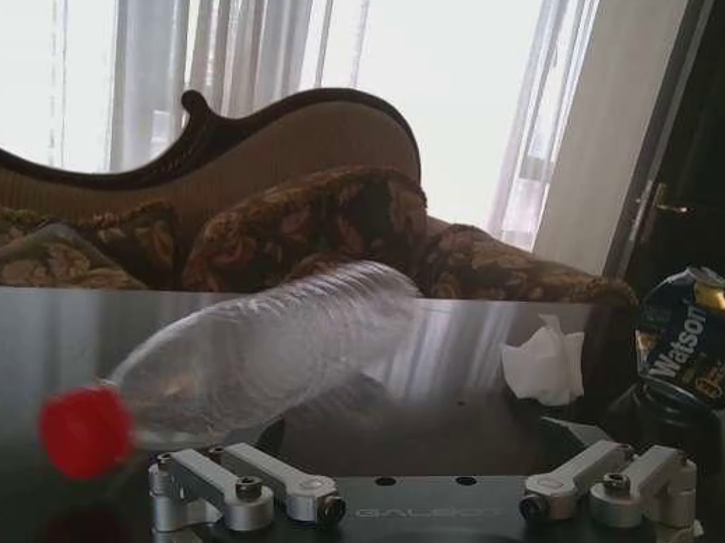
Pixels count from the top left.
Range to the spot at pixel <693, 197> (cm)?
204.7 centimetres

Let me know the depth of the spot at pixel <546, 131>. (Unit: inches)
116.8 inches

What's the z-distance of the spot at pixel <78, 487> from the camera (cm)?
22.1 centimetres

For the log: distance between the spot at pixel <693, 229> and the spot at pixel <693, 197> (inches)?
5.2 inches

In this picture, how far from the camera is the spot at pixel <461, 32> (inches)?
100.0 inches

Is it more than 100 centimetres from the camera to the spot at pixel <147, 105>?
Yes

